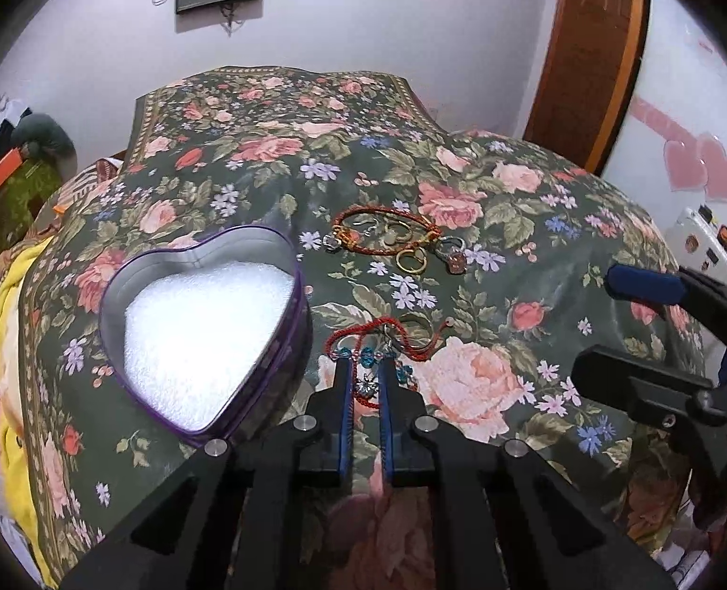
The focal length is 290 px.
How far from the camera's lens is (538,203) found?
184mm

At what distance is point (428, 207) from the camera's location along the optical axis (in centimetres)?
21.6

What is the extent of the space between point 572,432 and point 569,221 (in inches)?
5.54

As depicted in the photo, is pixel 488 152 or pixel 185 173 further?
pixel 488 152

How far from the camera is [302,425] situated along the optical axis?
78 millimetres

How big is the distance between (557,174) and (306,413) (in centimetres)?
26.5

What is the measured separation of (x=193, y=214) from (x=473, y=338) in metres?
0.203

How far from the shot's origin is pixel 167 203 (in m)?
0.184

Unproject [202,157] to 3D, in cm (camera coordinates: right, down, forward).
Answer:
(-14.4, -12.2, 20.9)

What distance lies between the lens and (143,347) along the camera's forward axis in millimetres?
96

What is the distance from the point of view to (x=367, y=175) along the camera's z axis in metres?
0.216

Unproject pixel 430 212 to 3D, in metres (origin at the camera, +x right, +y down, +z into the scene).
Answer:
(0.052, -0.064, 0.213)

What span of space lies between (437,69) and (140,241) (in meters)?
1.837

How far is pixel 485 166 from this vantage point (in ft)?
0.781

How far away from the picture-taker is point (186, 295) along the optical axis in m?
0.115

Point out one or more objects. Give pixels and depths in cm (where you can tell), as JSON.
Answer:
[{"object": "stone ring", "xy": [454, 257]}, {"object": "orange-red bracelet", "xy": [381, 229]}, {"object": "wooden door", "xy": [589, 75]}, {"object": "yellow cloth", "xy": [7, 293]}, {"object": "purple heart-shaped tin", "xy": [298, 293], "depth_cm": 11.6}]

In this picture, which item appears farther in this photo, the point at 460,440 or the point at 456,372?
the point at 456,372
